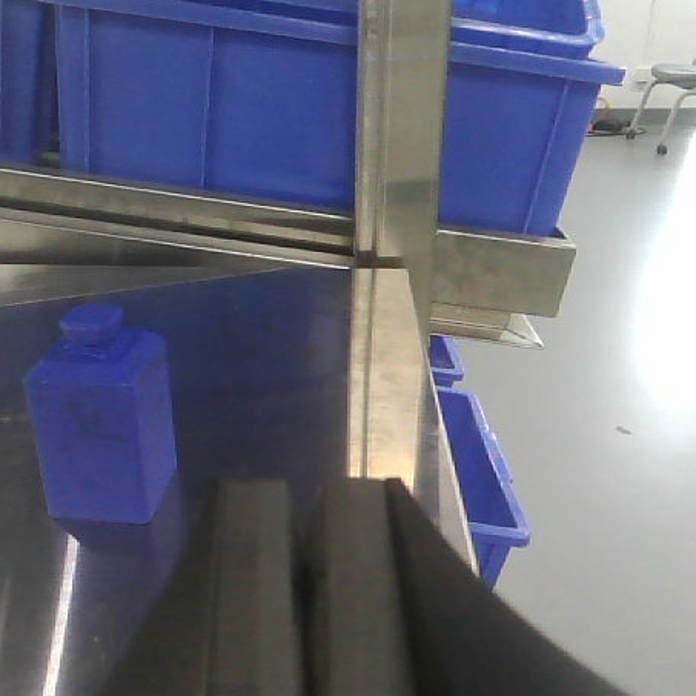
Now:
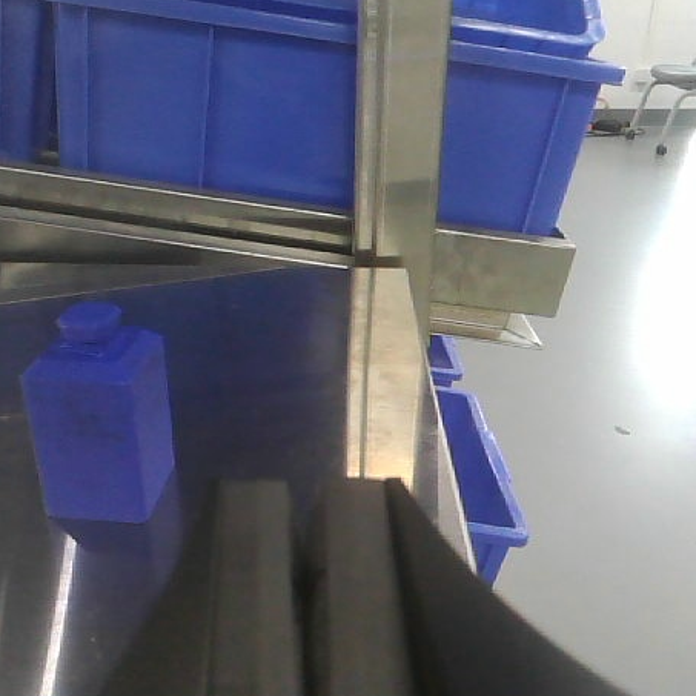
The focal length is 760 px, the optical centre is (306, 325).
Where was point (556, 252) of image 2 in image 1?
[557, 253]
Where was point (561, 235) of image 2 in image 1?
[562, 236]
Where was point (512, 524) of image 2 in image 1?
[513, 524]
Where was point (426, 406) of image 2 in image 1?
[427, 406]
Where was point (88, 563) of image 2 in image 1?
[90, 563]
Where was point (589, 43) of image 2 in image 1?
[589, 44]
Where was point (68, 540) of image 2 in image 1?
[70, 540]
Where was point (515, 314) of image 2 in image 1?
[516, 314]
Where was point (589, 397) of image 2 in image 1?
[590, 397]
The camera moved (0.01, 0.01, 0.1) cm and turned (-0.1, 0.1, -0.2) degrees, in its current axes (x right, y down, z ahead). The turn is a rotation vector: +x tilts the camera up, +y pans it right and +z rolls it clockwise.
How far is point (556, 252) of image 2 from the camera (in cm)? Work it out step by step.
Same point in image 1: (557, 253)
Lens distortion: small
With the camera's turn undone = (557, 253) rotated by (0.1, -0.1, 0.2) degrees = (556, 253)
Disparity in y = 253 - 252 = 1 px, too small to triangulate
Depth: about 63.8 cm
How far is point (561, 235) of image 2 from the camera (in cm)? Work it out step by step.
Same point in image 1: (562, 236)
Lens distortion: small
With the camera's turn undone = (562, 236) rotated by (0.1, -0.1, 0.2) degrees = (561, 236)
Disparity in y = 236 - 235 = 1 px, too small to triangulate
Depth: about 65.9 cm
